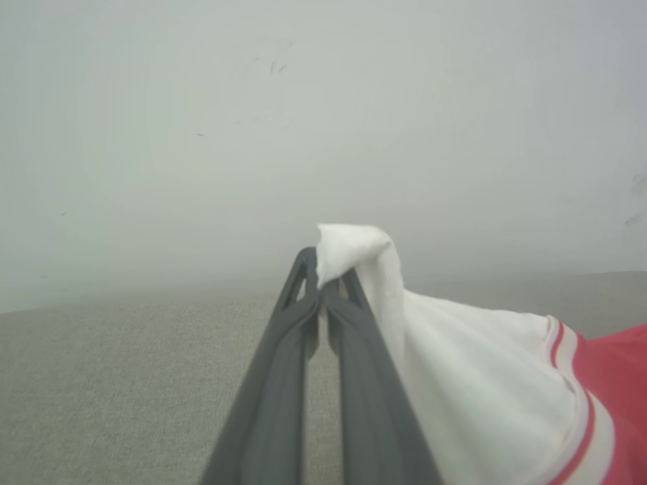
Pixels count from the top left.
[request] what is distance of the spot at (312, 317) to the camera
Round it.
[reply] approximately 8 cm
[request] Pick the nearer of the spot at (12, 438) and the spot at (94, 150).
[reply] the spot at (12, 438)
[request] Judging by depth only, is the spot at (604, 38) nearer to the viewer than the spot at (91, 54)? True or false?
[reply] false
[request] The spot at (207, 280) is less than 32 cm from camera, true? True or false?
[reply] false
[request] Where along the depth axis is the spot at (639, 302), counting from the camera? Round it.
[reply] approximately 44 cm
